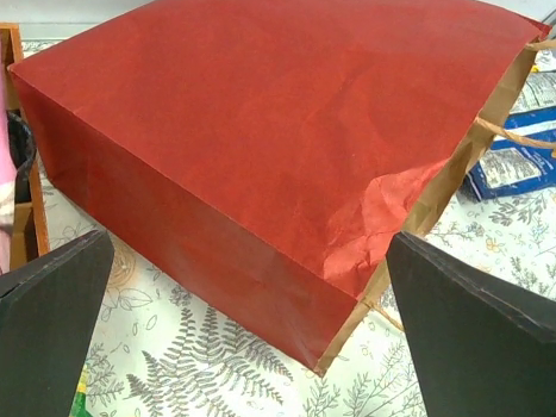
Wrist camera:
**Question:** In this picture, how far from the camera is the spot at pixel (25,348), in inches?
**Answer:** 3.7 in.

**Question:** Is the spot at pixel (264,91) or the spot at pixel (124,375) the nearer one?
**Answer:** The spot at pixel (264,91).

**Question:** From the camera's viewpoint, is the spot at pixel (229,260) closer in than the spot at pixel (517,324)?
**Answer:** No.

**Question:** camera-to-spot at pixel (139,304) minus camera-to-spot at pixel (218,218), in inches?
**Answer:** 4.7 in.

**Question:** Quick check: how far is the spot at pixel (218,218) from the spot at pixel (124,375), in inches?
**Answer:** 6.7 in.

**Question:** Estimate, in the real 3D scene, the distance from the spot at pixel (264,91) to the spot at pixel (517,324). (Unit: inches)
**Answer:** 9.2 in.

